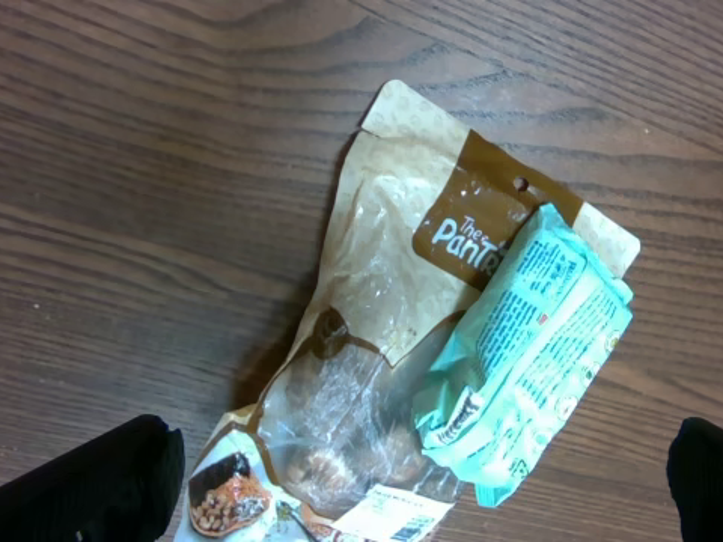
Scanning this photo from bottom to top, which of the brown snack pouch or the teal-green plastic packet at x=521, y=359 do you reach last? The brown snack pouch.
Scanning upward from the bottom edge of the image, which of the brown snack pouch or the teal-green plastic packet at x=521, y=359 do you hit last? The brown snack pouch.
